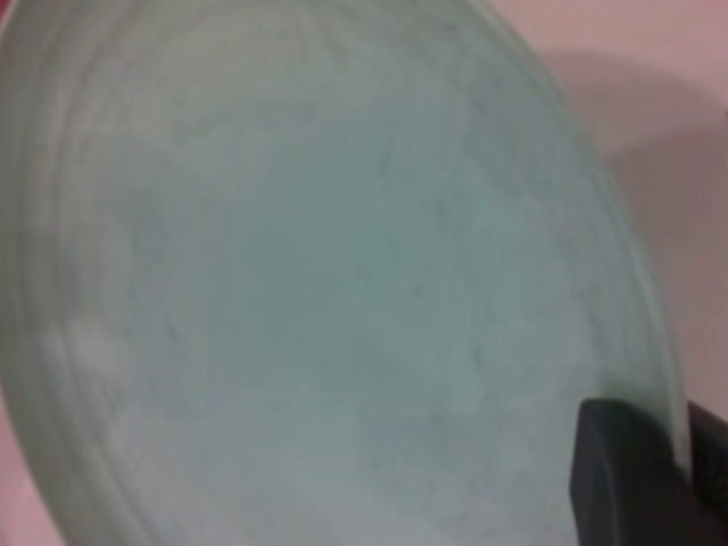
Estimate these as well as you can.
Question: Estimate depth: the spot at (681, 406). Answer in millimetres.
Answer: 119

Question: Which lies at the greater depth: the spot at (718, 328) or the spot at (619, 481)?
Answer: spot at (718, 328)

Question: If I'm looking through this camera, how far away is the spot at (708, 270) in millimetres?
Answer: 182

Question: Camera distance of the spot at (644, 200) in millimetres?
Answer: 194

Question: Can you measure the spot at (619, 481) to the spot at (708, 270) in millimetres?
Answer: 107

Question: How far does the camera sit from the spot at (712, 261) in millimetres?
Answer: 181

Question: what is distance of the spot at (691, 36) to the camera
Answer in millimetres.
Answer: 190

